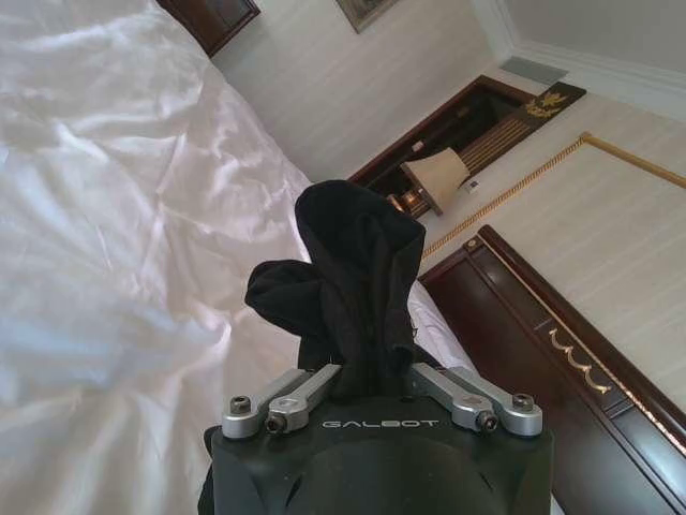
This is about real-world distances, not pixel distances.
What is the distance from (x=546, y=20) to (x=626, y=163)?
1.492m

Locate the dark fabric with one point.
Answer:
(348, 290)

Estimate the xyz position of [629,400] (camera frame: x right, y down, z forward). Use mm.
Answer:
(1048, 505, 1539)

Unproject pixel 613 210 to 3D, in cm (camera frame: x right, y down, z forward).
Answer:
(134.8, -26.1, 209.9)

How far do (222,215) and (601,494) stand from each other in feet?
5.289

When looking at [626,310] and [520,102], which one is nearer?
[626,310]

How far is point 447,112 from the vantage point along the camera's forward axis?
3.691 m

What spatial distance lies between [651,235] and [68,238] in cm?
225.2

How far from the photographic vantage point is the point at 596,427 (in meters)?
1.571

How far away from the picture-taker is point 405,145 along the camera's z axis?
378.3 cm

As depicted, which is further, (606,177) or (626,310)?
(606,177)

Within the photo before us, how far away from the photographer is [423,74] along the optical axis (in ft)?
11.824

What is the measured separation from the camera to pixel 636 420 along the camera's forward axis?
4.906ft

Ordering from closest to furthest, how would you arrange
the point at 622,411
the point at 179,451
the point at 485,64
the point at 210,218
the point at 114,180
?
the point at 179,451 → the point at 114,180 → the point at 210,218 → the point at 622,411 → the point at 485,64

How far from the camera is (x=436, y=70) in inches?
142.07

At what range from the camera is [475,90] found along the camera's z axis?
3627 millimetres

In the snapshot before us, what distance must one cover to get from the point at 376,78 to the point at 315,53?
1.811ft

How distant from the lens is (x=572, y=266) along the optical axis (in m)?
2.035
